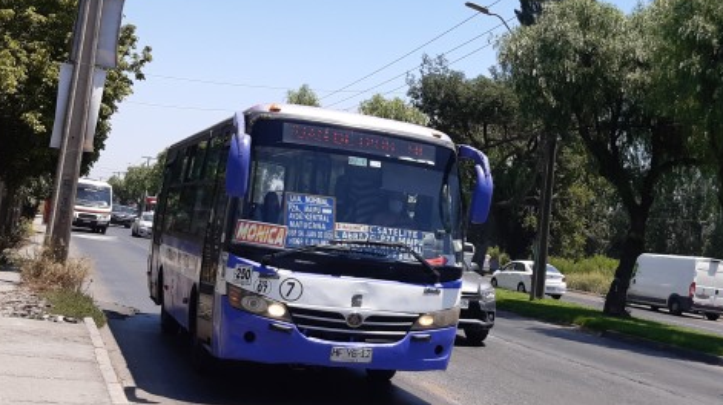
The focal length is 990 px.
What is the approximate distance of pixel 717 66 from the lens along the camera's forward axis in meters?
21.7

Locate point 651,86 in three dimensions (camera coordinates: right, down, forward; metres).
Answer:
(7.11, -2.84, 24.74)

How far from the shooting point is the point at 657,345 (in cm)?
2268

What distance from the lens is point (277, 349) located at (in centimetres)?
933

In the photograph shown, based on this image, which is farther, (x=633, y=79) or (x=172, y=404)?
(x=633, y=79)

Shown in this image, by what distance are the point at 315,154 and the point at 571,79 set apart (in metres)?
18.1

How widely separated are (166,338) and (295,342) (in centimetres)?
536

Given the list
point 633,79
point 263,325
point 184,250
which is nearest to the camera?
point 263,325

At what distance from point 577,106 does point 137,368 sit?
18.8 m

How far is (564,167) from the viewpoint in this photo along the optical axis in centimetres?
5190

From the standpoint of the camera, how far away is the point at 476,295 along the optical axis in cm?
1693

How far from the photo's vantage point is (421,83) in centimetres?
4960

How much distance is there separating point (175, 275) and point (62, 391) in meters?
4.24

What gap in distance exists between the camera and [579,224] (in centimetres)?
6062

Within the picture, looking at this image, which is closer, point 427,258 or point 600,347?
point 427,258

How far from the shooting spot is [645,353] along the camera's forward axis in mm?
20869

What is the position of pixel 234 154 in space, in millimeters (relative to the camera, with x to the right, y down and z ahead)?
(-1180, -448, 9179)

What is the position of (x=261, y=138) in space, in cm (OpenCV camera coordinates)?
(-99, -63, 984)

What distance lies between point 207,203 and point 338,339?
272 cm

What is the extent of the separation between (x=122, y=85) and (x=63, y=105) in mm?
7747

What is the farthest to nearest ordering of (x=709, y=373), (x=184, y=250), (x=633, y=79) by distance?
(x=633, y=79)
(x=709, y=373)
(x=184, y=250)

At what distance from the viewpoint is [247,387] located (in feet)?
34.9

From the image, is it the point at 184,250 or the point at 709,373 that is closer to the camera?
the point at 184,250
